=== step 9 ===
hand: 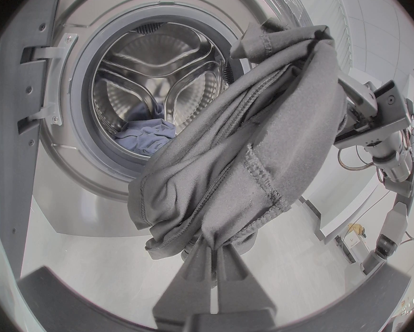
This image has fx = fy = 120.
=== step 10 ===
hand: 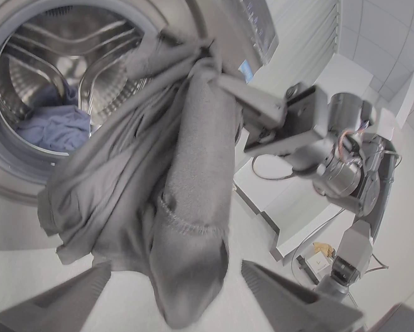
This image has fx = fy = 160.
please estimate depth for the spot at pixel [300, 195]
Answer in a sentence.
That's 90.6 inches.

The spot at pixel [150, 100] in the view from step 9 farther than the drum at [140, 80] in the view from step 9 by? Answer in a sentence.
The gap is 2.2 inches.

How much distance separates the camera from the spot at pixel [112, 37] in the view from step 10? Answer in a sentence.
It's 13.4 inches away.

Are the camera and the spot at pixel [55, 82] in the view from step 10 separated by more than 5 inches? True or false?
true

